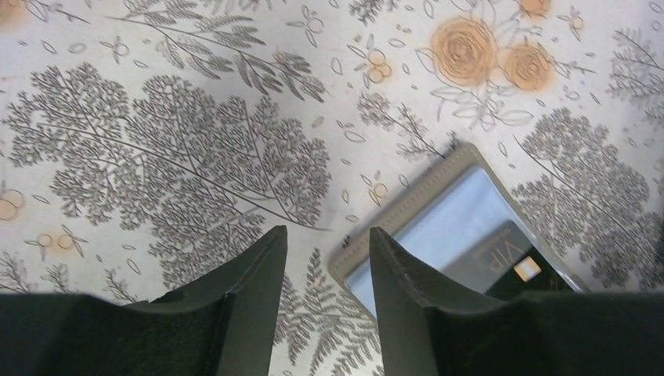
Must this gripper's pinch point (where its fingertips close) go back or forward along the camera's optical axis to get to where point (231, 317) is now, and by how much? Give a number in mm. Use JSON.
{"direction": "back", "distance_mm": 85}

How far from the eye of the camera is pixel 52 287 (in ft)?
0.521

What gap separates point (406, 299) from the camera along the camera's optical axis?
75 mm

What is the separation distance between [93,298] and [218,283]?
2.09 inches

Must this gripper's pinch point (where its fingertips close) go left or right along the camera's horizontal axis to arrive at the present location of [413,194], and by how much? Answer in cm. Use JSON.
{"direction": "right", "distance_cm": 4.6}

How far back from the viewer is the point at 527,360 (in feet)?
0.116

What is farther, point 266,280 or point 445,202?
point 445,202

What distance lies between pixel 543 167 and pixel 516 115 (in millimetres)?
34

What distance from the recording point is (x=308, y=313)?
0.578 feet

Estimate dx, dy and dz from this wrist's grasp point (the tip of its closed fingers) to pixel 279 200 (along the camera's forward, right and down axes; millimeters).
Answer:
(25, -26, -14)

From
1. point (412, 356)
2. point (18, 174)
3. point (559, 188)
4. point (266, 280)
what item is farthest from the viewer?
point (559, 188)

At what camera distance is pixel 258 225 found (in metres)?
0.173

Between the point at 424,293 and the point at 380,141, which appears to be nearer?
the point at 424,293

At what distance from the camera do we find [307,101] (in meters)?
0.177

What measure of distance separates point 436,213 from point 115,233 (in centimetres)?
16.5

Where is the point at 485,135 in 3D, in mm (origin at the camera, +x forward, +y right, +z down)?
(191, 86, -32)

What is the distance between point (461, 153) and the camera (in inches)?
7.41

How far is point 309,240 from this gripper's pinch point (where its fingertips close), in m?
0.030

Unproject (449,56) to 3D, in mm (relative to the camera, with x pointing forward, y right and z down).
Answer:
(188, 65, -76)

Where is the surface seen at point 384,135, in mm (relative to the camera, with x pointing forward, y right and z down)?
(182, 27, -30)

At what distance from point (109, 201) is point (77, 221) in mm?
17

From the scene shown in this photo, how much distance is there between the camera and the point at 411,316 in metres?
0.070

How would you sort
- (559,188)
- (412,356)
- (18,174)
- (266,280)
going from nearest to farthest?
(412,356) → (266,280) → (18,174) → (559,188)

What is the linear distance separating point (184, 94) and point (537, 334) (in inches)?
6.95

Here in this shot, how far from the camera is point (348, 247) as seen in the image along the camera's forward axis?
0.179 metres

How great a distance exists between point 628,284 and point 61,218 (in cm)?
31.7

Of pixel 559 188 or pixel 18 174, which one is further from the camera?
pixel 559 188
